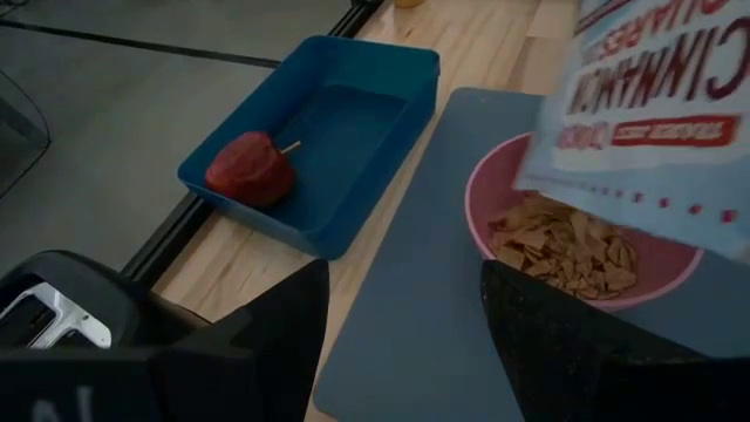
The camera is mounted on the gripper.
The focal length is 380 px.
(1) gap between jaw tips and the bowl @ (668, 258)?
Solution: 21.9 cm
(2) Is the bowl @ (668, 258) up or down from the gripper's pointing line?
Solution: down
